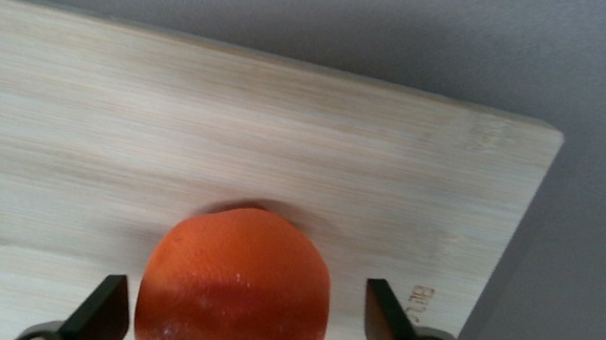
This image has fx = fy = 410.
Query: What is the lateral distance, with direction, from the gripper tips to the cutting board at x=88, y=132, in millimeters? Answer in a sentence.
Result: Measured left/right from the fingertips, the cutting board at x=88, y=132 sits 64 millimeters to the left.
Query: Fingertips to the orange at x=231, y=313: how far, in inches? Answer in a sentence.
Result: The gap between the jaw tips and the orange at x=231, y=313 is about 1.5 inches.
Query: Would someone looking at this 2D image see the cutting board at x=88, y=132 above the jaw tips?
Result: Yes.
